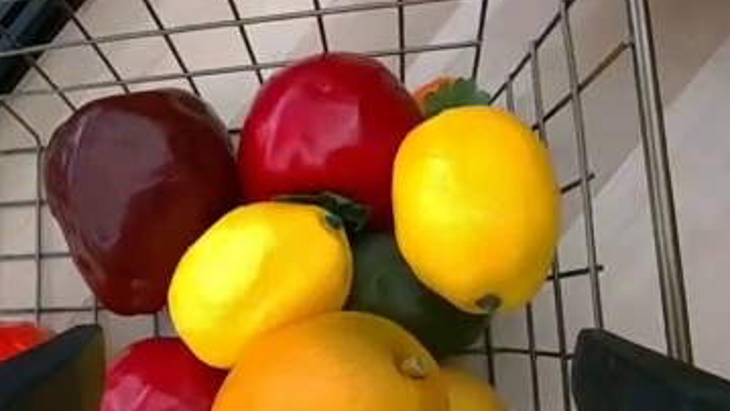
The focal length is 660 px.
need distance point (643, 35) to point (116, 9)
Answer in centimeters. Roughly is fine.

About 24 cm.

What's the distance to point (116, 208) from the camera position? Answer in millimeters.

The depth is 216 mm.

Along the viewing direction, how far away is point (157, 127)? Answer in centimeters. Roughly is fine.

Looks like 22 cm.

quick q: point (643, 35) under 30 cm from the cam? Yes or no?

Yes

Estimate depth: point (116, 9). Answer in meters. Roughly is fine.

About 0.31 m.

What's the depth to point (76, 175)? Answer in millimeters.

Maybe 218 mm.

